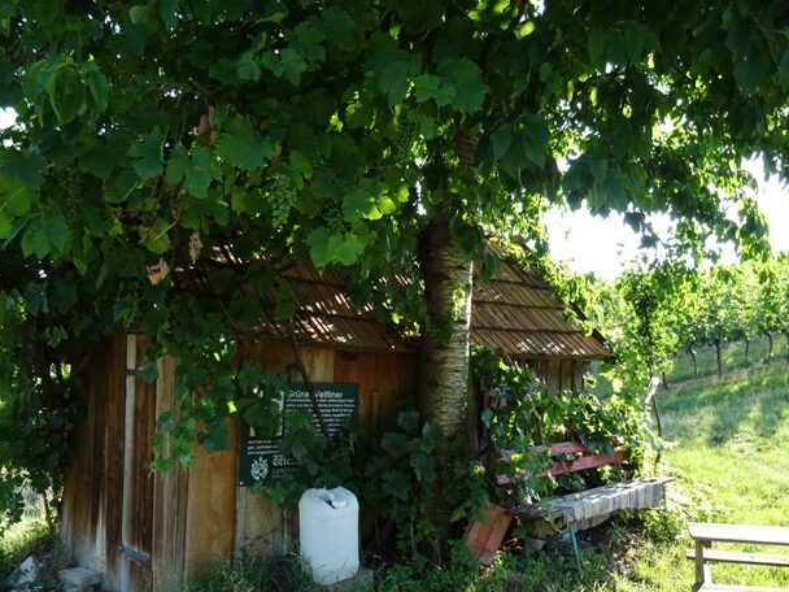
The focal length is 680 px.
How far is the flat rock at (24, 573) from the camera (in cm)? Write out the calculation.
Edges: (34, 557), (14, 586)
Actual size ≈ 30.7 cm
Apparent size = √((34 - 14)² + (586 - 557)²) = 35 px
Distance = focal length · actual size / apparent size = 680 · 30.7 / 35 = 596.5 cm
